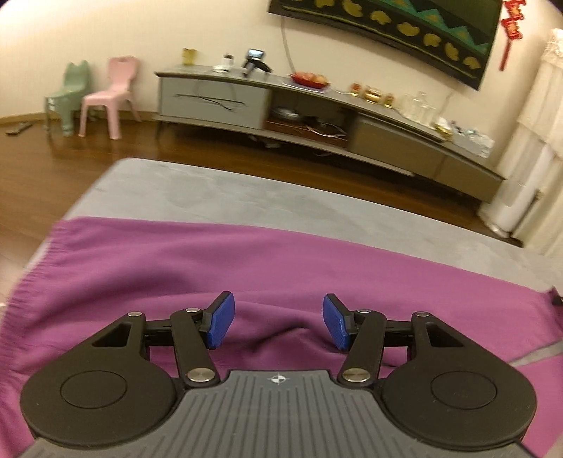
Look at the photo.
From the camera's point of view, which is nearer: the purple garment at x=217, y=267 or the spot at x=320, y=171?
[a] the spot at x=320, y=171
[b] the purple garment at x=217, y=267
b
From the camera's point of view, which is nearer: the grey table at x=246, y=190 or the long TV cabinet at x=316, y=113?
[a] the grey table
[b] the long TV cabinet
a
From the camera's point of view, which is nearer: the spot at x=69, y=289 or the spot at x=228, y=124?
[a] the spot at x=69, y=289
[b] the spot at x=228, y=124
a
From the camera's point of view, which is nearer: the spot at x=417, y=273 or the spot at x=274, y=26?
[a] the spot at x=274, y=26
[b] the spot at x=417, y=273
b
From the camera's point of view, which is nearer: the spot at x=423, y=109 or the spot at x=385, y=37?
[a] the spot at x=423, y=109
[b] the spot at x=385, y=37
b
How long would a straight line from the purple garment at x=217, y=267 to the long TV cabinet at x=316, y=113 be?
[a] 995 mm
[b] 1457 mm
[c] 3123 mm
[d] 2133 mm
b
